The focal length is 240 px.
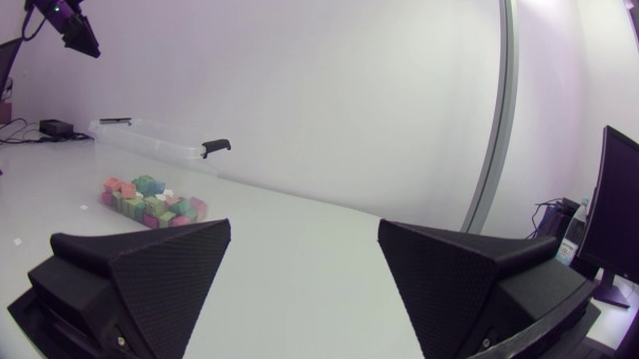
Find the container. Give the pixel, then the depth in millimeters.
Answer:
[138,139], 304 millimeters

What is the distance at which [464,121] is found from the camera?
0.790 m

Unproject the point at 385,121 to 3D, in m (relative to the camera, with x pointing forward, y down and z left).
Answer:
(0.778, -0.194, -0.224)

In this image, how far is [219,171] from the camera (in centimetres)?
79.1

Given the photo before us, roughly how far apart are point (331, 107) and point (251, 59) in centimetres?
31.1

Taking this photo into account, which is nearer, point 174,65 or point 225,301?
point 225,301

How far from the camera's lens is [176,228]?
7.5 cm

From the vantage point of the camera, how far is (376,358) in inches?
9.47

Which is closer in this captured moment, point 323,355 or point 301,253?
point 323,355

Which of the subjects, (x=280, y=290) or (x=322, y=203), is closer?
(x=280, y=290)

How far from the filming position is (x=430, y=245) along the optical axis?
0.073m

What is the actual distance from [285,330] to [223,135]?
67.0 centimetres

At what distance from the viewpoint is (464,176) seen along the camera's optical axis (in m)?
0.842

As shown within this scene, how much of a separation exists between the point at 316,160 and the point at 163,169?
1.741ft

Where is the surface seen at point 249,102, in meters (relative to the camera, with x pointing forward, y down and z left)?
(0.740, -0.253, 0.229)

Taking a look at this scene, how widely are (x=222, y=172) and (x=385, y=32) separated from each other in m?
0.752

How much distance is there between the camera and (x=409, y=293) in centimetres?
8.5

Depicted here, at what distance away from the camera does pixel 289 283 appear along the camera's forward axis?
1.200ft
